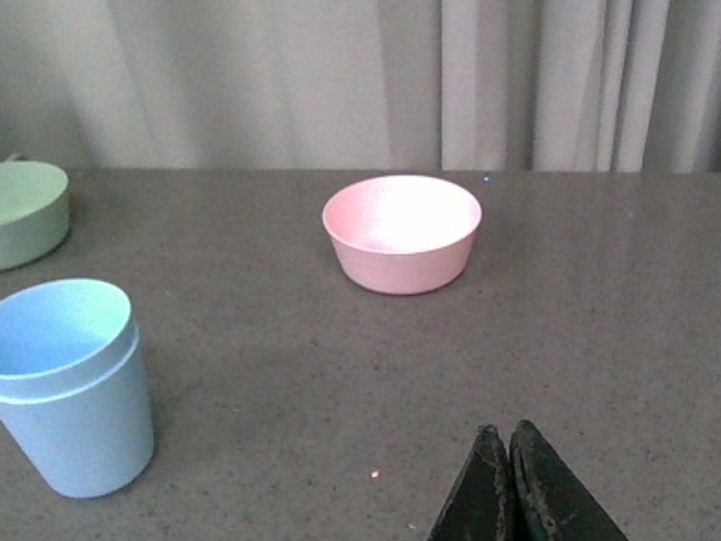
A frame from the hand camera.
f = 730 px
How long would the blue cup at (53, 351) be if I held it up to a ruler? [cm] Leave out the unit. 11.3
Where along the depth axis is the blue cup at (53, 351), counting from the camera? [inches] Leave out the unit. 15.2
